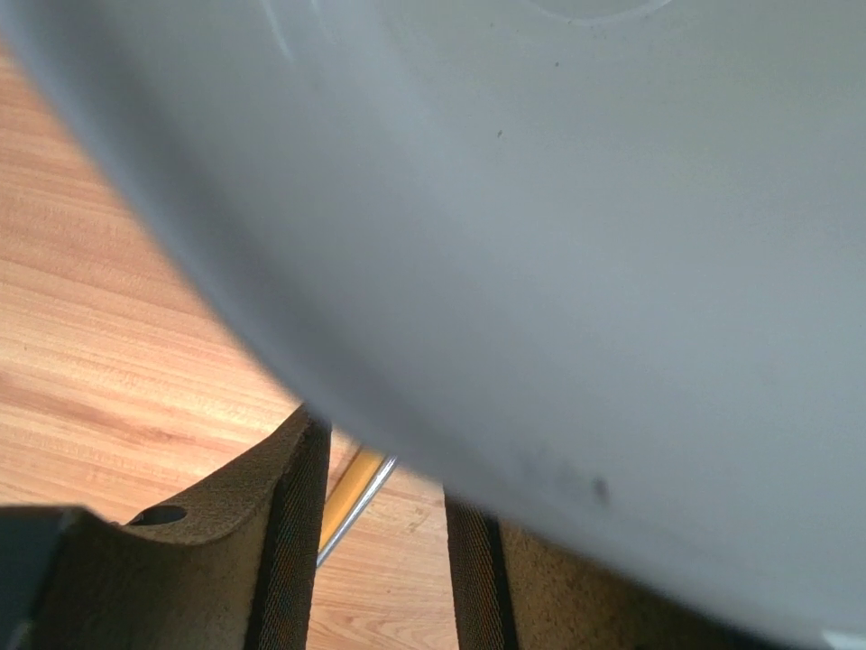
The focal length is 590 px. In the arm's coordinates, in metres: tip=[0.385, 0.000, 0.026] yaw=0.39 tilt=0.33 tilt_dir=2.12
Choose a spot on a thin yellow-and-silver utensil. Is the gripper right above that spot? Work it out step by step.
Thin yellow-and-silver utensil: pixel (356, 490)
Going straight down, the gripper lands at: (387, 378)
Offset right in the image ≈ -0.011 m
Offset up in the image ≈ -0.053 m
Image right, in the arm's axes = (cos(yaw), sin(yaw)) = (cos(0.39), sin(0.39)) = (0.925, 0.380)
Image up, in the arm's axes = (-sin(yaw), cos(yaw)) = (-0.380, 0.925)
Move = offset right × image right + offset up × image up = -0.011 × (0.925, 0.380) + (-0.053) × (-0.380, 0.925) = (0.010, -0.053) m
Goal = tip + move = (0.385, 0.000) + (0.010, -0.053) = (0.395, -0.053) m
Distance to move = √(0.010² + (-0.053)²) = 0.054 m
Lined up (within 0.02 m)? 0.054 ≥ 0.02, so no
